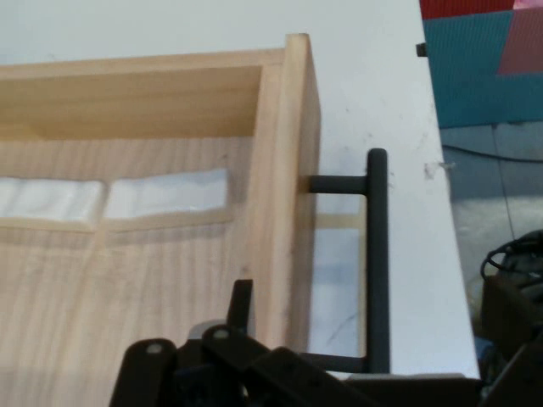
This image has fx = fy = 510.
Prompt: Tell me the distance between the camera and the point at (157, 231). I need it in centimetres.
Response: 42.9 cm from the camera.

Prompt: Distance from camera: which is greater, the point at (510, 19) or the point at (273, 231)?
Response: That would be the point at (510, 19).

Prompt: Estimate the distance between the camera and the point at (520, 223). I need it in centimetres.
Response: Approximately 91.7 cm.

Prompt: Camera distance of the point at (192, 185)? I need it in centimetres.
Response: The point at (192, 185) sits about 42.2 cm away.

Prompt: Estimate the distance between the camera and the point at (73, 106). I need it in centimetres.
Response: About 43.2 cm.

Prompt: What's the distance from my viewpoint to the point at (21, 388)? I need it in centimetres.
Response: That's 39.8 cm.

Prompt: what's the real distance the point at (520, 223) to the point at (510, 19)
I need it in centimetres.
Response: Estimated: 35.2 cm.

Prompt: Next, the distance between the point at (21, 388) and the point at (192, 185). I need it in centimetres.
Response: roughly 20.4 cm

